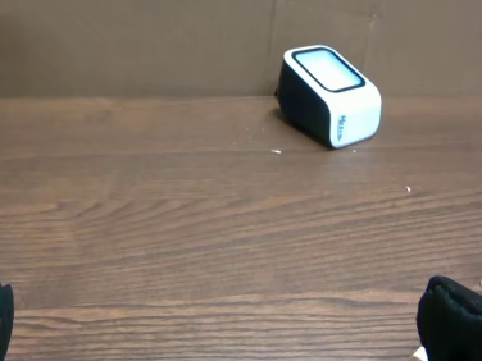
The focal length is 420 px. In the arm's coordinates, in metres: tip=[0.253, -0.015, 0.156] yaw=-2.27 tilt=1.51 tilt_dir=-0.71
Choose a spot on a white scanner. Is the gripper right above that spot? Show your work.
White scanner: at (331, 95)
Going straight down, the gripper lands: below the picture
Offset right in the picture ≈ 0.150 m
Offset up in the picture ≈ 0.378 m
Picture right, in the arm's axes = (cos(yaw), sin(yaw)) = (cos(-2.27), sin(-2.27)) = (-0.644, -0.765)
Picture up, in the arm's axes = (-sin(yaw), cos(yaw)) = (0.765, -0.644)
Move = offset right × picture right + offset up × picture up = 0.150 × (-0.644, -0.765) + 0.378 × (0.765, -0.644) = (0.193, -0.358) m
Target = tip + move = (0.253, -0.015) + (0.193, -0.358) = (0.446, -0.373) m
Distance to move = √(0.193² + (-0.358)²) = 0.407 m
Lined up (within 0.02 m)? 0.407 ≥ 0.02, so no
